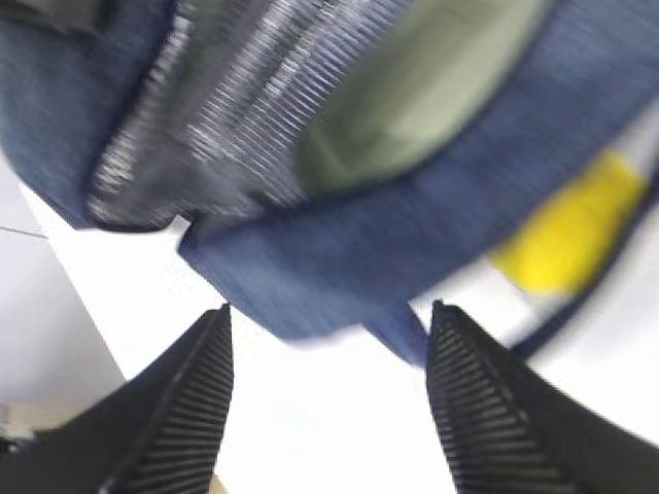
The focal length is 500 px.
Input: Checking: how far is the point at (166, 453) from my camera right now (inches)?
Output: About 3.0in.
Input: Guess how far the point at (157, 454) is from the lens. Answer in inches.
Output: Roughly 2.8in.
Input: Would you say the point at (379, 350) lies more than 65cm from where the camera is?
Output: no
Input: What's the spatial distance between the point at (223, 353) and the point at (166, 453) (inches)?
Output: The distance is about 1.3in.
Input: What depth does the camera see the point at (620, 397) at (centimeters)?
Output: Approximately 21.9cm.
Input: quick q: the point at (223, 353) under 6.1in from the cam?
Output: yes
